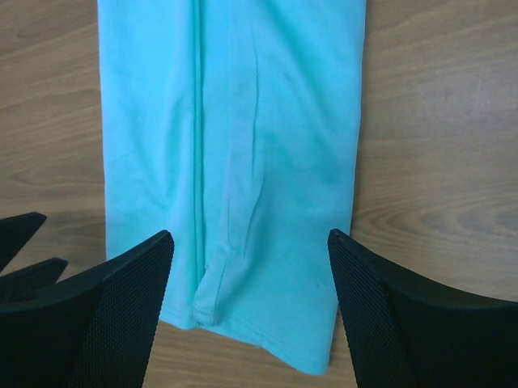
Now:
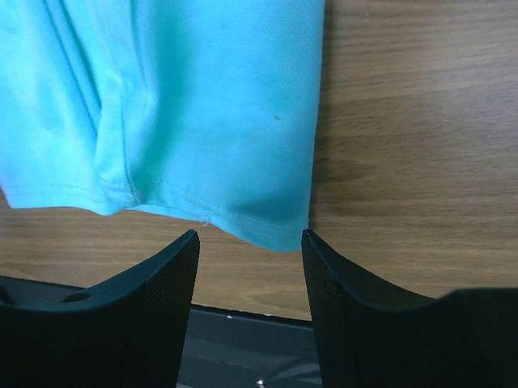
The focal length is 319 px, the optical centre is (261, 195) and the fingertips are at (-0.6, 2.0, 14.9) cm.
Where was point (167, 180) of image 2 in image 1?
[236, 311]
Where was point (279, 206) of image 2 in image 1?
[313, 341]
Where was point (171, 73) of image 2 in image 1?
[260, 251]
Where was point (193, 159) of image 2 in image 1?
[258, 300]
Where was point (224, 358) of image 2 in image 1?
out of view
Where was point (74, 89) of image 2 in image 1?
[192, 247]
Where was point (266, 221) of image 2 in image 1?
[302, 349]
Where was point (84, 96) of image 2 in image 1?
[197, 251]
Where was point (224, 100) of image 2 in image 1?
[287, 269]
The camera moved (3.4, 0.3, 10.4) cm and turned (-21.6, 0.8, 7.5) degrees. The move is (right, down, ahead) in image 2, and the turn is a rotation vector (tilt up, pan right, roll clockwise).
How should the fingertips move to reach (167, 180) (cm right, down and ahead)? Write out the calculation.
Match in image 1: (236, 311)
Lens distortion: small
With the camera's turn undone = (236, 311) rotated by (21.6, -0.8, -7.5) degrees = (240, 189)
Shift in x = 240 - 167 = 73 px
Pixels from centre = 240 - 261 = -21 px
Depth = (focal length × move right - pixels from centre × move ahead) / shift = (319 × 3.4 - (-21) × 10.4) / 73 = (1084.6 - (-218.4)) / 73 = 1303 / 73 = 17.8 cm
Right of the camera = (x - centre x) × depth / focal length = (167 - 261) × 17.8 / 319 = -5.2 cm
Down from the camera = (y - centre y) × depth / focal length = (180 - 195) × 17.8 / 319 = -0.8 cm
From the fingertips = (right, down, depth) - fingertips = (-5.2, -0.8, 17.8) - (-0.6, 2.0, 14.9) = (-4.6, -2.8, 2.9) cm
If I closed now, would that point be between the fingertips? no
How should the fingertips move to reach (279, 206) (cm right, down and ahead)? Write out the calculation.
Match in image 1: (313, 341)
Lens distortion: small
With the camera's turn undone = (313, 341) rotated by (21.6, -0.8, -7.5) degrees = (314, 205)
Shift in x = 314 - 279 = 35 px
Pixels from centre = 314 - 261 = 53 px
Depth = (focal length × move right - pixels from centre × move ahead) / shift = (319 × 3.4 - 53 × 10.4) / 35 = (1084.6 - 551.2) / 35 = 533.4 / 35 = 15.2 cm
Right of the camera = (x - centre x) × depth / focal length = (279 - 261) × 15.2 / 319 = 0.9 cm
Down from the camera = (y - centre y) × depth / focal length = (206 - 195) × 15.2 / 319 = 0.5 cm
From the fingertips = (right, down, depth) - fingertips = (0.9, 0.5, 15.2) - (-0.6, 2.0, 14.9) = (1.5, -1.5, 0.3) cm
If I closed now, would that point be between the fingertips? maybe
